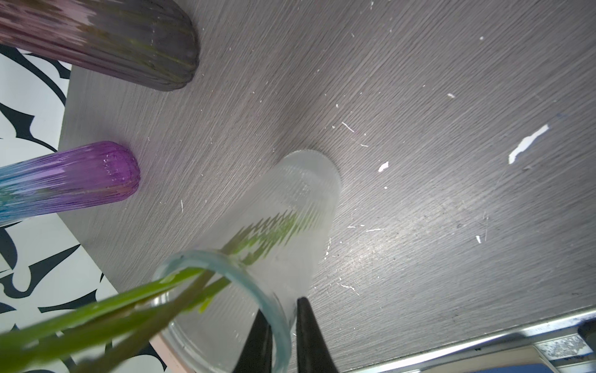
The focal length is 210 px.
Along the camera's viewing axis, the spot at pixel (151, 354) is 598 mm out.
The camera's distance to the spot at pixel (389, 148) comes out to 224 mm.
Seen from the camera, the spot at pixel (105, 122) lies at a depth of 408 mm.
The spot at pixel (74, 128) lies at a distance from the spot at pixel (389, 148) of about 637 mm.
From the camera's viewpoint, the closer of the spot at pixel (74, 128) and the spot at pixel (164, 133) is the spot at pixel (164, 133).
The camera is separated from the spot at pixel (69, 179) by 325 mm.
